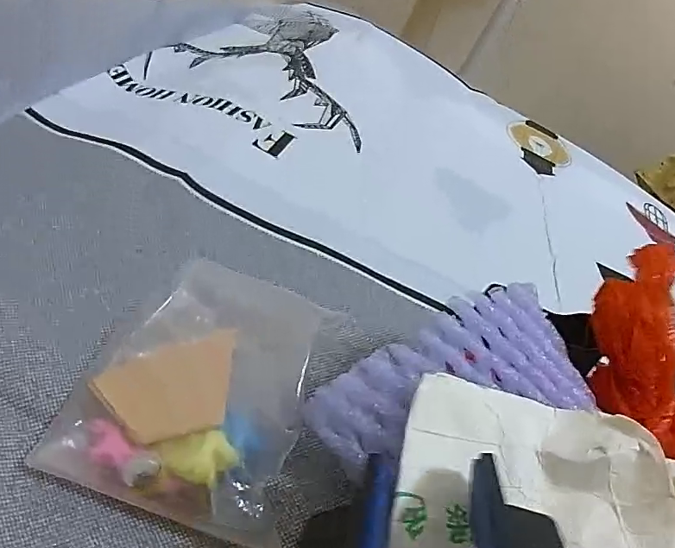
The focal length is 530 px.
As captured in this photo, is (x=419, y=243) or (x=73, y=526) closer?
(x=73, y=526)

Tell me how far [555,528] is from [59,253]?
171mm

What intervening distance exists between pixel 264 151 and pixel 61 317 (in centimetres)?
14.4

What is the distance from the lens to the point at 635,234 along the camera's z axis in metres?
0.383

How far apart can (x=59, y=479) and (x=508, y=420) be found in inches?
4.62

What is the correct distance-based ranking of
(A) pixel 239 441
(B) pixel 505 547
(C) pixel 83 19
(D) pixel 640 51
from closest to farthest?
1. (B) pixel 505 547
2. (A) pixel 239 441
3. (C) pixel 83 19
4. (D) pixel 640 51

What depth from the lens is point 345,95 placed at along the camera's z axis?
0.356 m

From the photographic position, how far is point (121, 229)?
18.9cm

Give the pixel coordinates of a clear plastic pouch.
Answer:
(182, 412)

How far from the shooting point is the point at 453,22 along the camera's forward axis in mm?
1320

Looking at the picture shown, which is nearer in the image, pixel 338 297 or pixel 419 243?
pixel 338 297

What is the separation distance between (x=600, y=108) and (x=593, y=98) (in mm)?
36

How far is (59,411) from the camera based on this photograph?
130mm

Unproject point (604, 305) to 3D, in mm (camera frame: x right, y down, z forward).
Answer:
(104, 11, 189)

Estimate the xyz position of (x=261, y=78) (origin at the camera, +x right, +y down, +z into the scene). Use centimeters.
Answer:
(-5.3, -12.7, 32.9)

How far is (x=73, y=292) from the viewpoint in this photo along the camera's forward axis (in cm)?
16.1

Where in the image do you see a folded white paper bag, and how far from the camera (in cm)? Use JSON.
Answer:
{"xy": [432, 525], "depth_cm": 10.6}

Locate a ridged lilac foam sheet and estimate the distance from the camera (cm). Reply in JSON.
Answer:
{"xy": [476, 362], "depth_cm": 14.2}

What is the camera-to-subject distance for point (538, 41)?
1.277 m

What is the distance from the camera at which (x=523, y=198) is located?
0.348 metres
